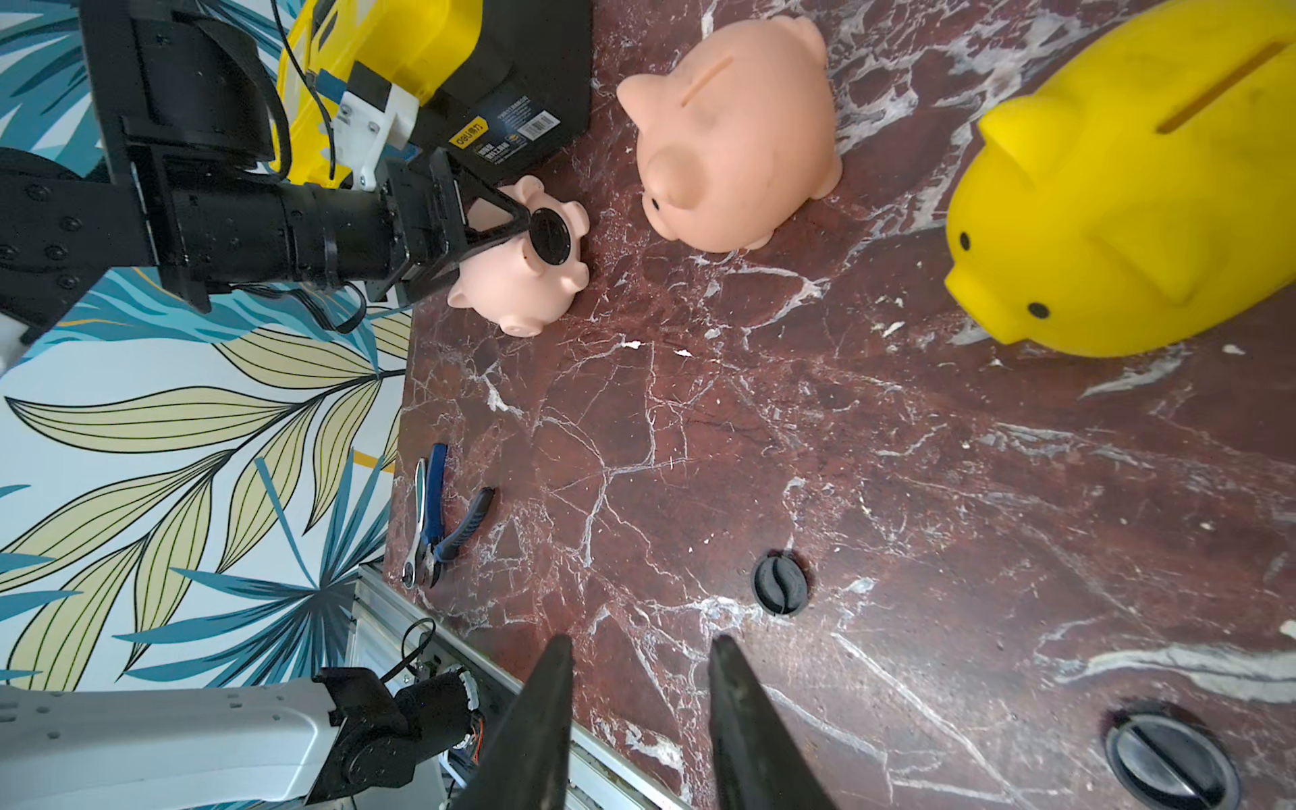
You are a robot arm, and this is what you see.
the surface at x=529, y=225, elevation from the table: 79 mm
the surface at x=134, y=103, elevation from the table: 288 mm
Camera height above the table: 294 mm
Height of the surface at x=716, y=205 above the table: 85 mm
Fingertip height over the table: 215 mm
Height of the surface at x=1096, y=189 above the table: 100 mm
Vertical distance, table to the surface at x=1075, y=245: 94 mm
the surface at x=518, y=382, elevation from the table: 0 mm
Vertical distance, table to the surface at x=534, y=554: 0 mm
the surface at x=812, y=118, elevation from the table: 63 mm
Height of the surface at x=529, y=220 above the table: 79 mm
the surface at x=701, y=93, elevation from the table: 102 mm
